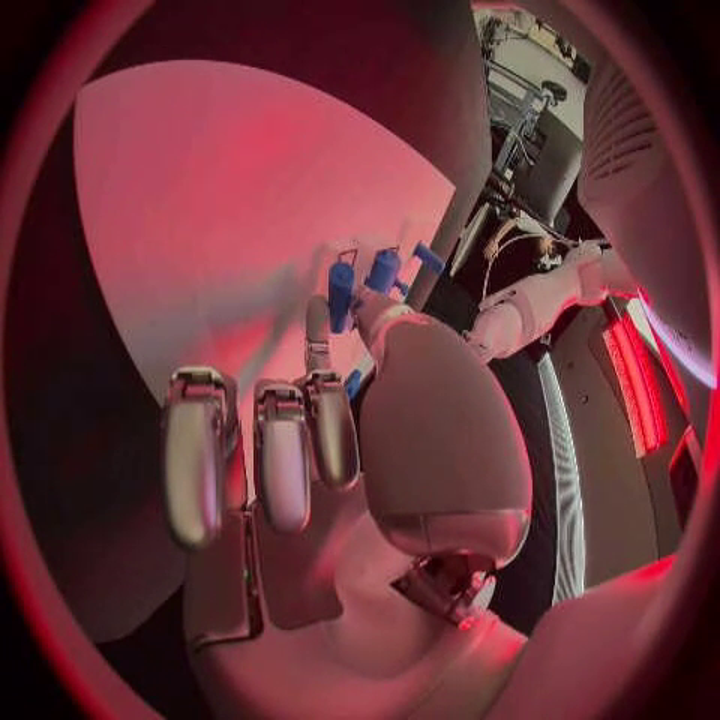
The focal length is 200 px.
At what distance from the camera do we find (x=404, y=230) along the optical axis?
197 millimetres

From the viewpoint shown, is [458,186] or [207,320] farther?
[458,186]

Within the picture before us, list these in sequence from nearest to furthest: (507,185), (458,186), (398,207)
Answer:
(398,207) → (458,186) → (507,185)

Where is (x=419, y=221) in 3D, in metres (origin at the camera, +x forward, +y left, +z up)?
(0.216, -0.077, 0.133)

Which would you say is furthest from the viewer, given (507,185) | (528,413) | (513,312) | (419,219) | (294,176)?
(528,413)

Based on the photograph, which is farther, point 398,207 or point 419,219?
point 419,219

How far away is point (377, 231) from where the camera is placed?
158mm

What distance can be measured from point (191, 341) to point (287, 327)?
6.7 cm

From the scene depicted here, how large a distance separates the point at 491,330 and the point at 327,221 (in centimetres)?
38.0

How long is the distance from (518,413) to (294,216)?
210.1 centimetres

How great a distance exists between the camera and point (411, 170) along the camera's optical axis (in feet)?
0.469

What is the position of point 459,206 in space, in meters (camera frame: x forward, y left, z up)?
(0.352, -0.223, 0.261)

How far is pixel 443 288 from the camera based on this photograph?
2084 millimetres

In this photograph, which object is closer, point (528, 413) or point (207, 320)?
point (207, 320)

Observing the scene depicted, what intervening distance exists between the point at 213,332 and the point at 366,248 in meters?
0.104

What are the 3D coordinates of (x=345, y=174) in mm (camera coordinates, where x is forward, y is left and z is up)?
(97, 5, 84)

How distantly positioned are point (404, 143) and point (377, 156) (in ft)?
0.112

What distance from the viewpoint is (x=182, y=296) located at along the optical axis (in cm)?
6.2

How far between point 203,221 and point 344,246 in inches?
3.27

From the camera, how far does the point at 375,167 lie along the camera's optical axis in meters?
0.110

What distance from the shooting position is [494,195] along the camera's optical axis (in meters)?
0.541

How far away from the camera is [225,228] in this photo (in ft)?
0.210

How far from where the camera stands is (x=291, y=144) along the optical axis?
0.064m
